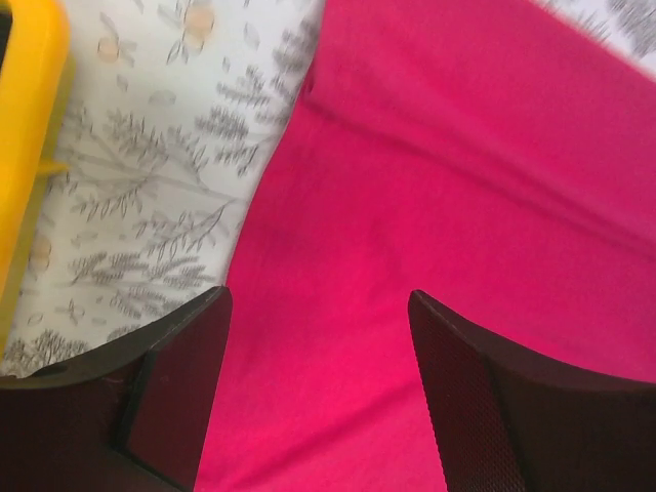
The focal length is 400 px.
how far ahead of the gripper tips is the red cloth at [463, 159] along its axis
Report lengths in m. 0.097 m
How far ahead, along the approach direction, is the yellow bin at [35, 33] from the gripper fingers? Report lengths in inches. 1.8 in
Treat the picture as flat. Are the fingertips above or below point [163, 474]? above
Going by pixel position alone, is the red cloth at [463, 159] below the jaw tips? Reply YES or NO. NO
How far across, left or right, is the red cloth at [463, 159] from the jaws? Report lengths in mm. 80 mm right
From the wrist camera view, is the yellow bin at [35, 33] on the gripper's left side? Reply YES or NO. YES
